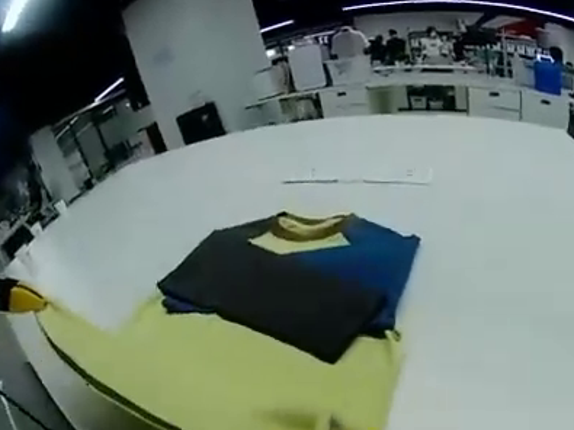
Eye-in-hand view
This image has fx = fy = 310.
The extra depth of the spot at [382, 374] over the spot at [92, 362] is 5.8 centimeters.
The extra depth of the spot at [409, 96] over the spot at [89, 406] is 389.7 centimeters.
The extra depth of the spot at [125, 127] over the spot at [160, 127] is 238.6 centimeters.
